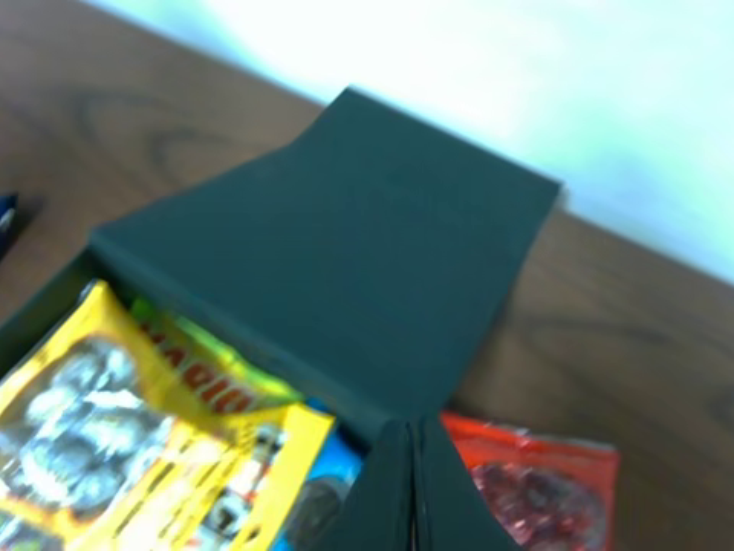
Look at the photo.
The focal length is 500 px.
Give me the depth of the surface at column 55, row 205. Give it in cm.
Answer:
37.6cm.
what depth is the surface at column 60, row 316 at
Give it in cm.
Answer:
27.0cm.
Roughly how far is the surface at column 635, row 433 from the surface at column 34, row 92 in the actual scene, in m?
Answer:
0.524m.
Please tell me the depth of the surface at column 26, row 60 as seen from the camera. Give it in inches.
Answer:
17.7in.
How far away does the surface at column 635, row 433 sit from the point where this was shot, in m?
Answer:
0.288m.
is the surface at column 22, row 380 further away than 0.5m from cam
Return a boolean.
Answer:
False
